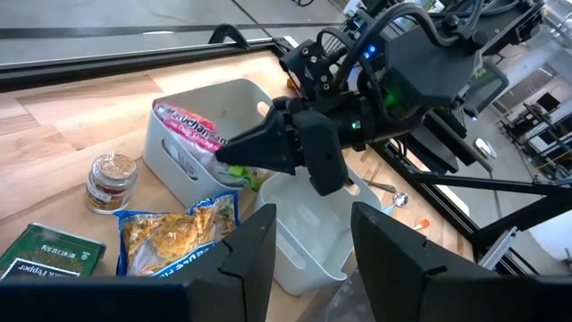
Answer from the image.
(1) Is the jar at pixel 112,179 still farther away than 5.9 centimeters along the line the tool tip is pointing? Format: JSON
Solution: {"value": true}
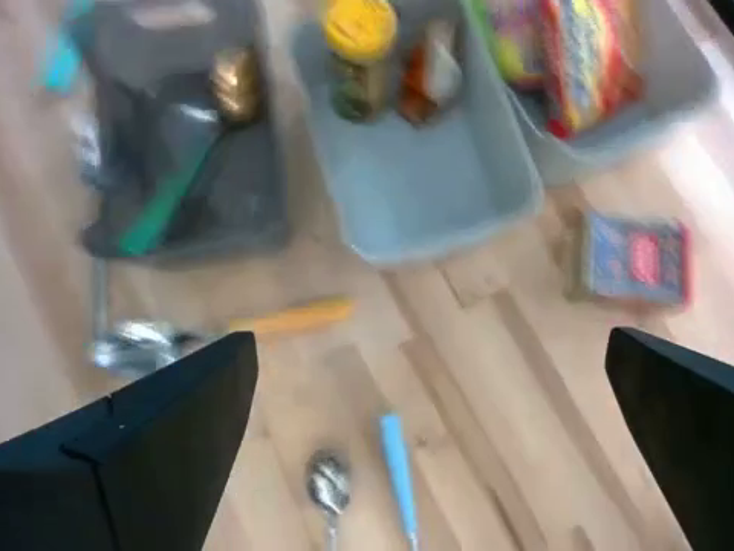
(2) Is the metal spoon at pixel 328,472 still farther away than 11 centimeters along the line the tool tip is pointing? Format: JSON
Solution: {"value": true}
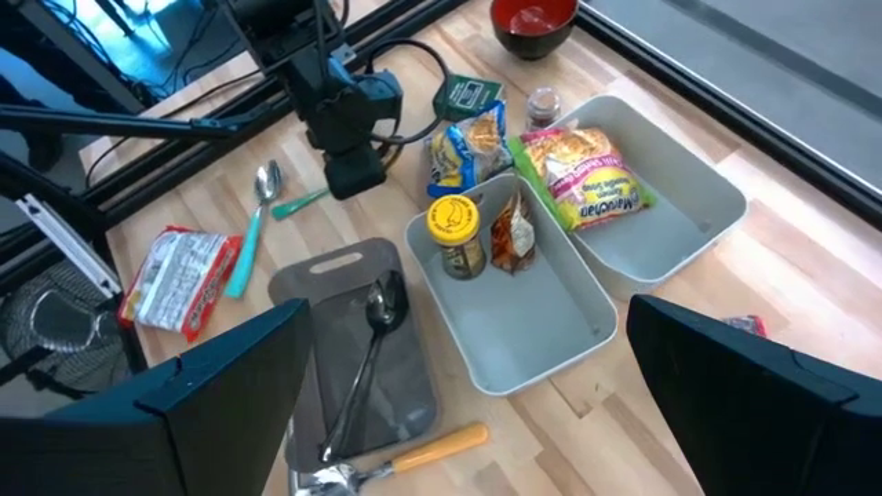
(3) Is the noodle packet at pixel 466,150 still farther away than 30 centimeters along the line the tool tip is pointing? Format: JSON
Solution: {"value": true}
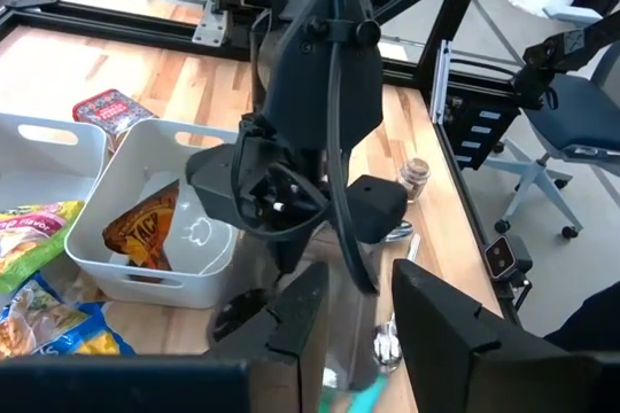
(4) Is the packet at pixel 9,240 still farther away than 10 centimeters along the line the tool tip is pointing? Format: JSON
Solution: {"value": true}
